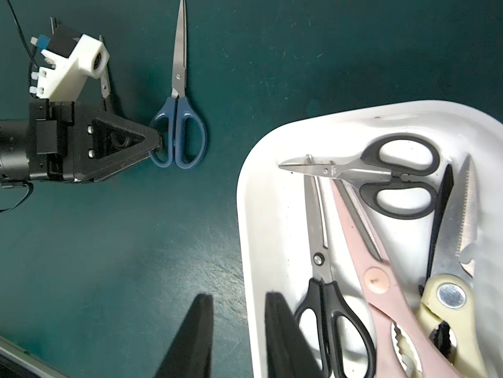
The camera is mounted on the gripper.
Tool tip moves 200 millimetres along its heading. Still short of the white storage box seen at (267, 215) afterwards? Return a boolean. false
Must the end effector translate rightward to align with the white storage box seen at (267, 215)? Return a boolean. true
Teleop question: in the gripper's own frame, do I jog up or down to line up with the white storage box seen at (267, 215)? down
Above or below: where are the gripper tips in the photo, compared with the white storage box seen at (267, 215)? below
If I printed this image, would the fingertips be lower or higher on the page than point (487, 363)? higher
